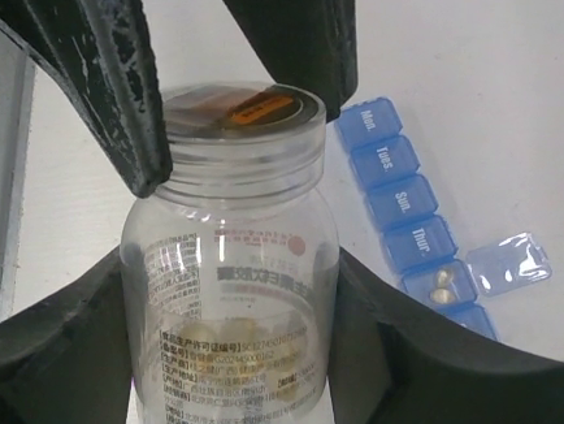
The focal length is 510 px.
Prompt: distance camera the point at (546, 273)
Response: 0.29 m

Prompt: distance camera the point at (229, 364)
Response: 0.11 m

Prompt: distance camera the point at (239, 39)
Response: 0.38 m

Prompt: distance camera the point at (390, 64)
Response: 0.37 m

